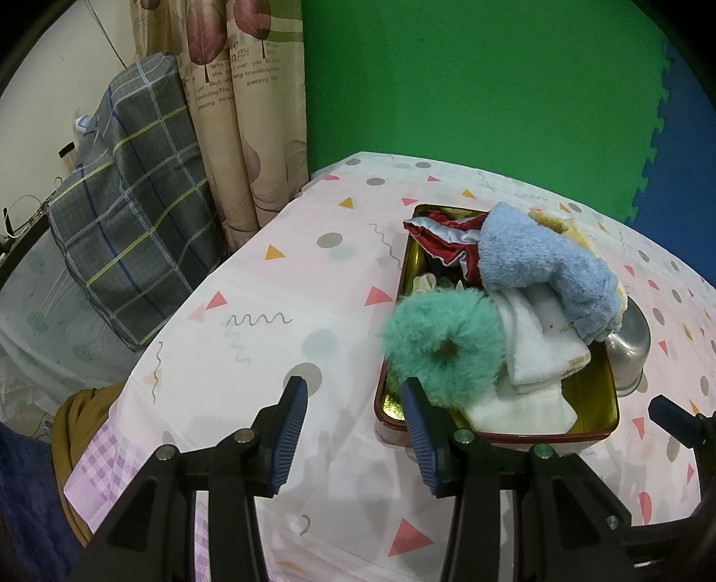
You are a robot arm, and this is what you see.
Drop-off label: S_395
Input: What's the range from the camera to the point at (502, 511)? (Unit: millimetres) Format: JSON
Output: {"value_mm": 126}
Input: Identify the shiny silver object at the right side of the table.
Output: It looks like a rounded metal cup or bowl, partly hidden behind the tin.
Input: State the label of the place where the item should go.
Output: The item should go to S_395.
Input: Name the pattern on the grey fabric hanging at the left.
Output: Plaid with yellow and blue lines
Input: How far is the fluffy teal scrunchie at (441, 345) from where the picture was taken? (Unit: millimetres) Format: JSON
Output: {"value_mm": 149}
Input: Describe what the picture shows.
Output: A black gripper reaches over a table with a patterned cover, where an open tin holds bunched cloths and a fluffy teal ring, with curtains and a green wall panel behind.
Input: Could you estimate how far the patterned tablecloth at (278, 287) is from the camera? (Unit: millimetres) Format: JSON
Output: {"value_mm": 281}
